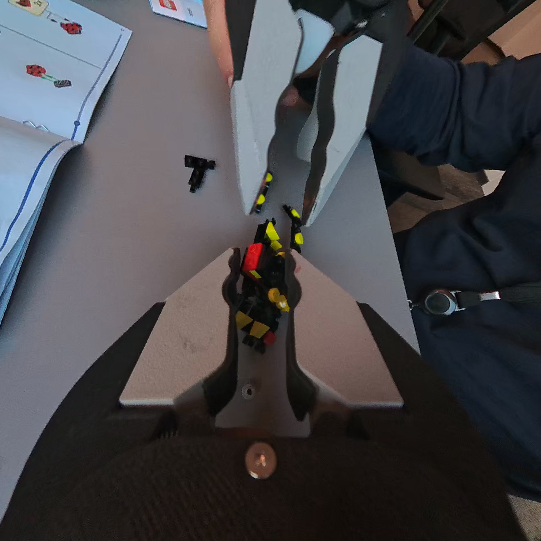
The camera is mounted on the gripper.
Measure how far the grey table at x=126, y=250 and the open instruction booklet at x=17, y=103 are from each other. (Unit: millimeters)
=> 108 mm
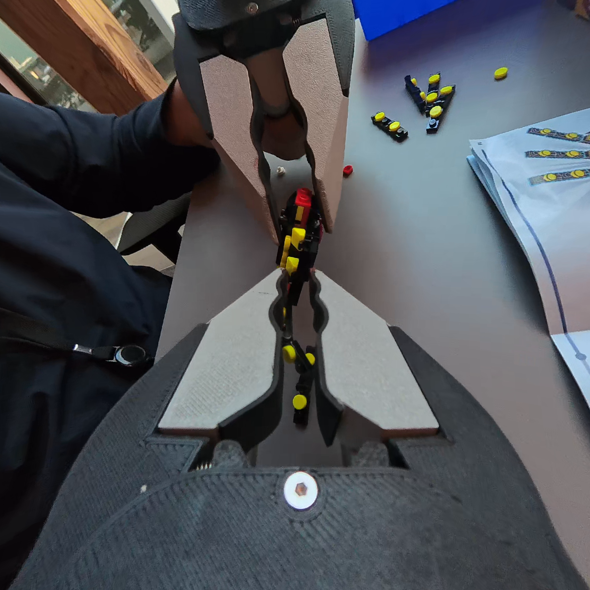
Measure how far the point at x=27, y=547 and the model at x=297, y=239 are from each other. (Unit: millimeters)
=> 380 mm
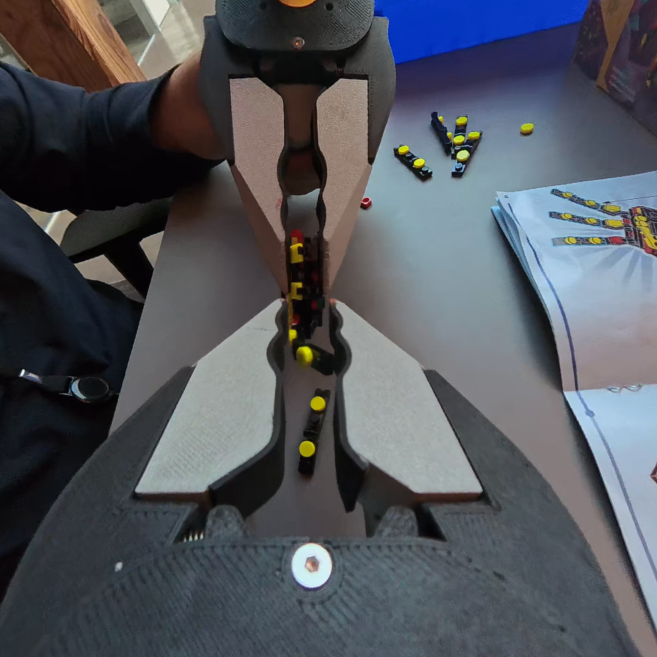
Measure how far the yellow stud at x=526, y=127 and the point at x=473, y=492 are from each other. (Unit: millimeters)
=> 284 mm
